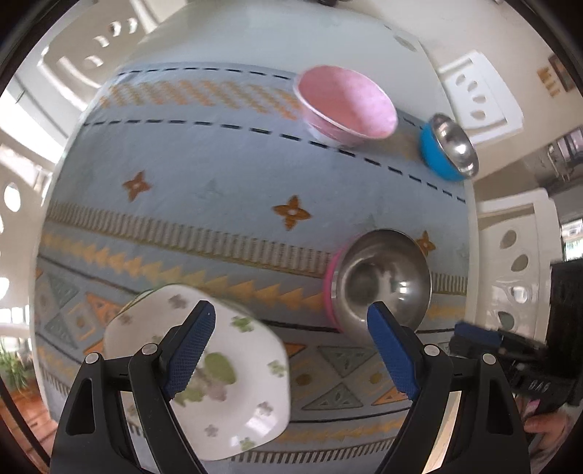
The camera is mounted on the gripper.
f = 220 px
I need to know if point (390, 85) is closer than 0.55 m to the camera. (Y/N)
Y
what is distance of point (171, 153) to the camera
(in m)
0.230 m
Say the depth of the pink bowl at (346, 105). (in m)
0.274 m
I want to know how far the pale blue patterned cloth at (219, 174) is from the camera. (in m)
0.237 m
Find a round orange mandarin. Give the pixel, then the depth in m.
not visible
